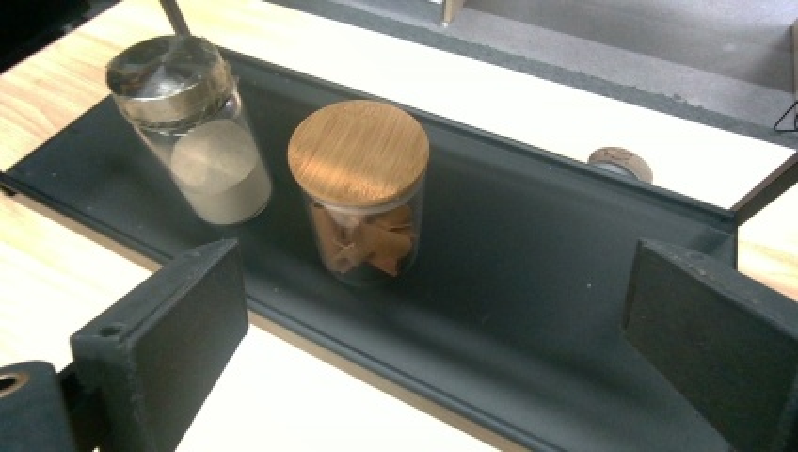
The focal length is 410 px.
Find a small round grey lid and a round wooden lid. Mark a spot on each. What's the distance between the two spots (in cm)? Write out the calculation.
Small round grey lid: pixel (168, 78), depth ≈ 19.8 cm
Round wooden lid: pixel (358, 145), depth ≈ 19.7 cm
Difference across the image ≈ 9.8 cm
Depth difference = 19.8 - 19.7 = 0.1 cm
Total distance = √(difference across the image² + depth difference²) = √(9.8² + 0.1²) = 9.8 cm
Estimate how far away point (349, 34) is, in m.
0.421
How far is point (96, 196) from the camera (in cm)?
28.9
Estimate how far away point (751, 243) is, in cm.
28.6
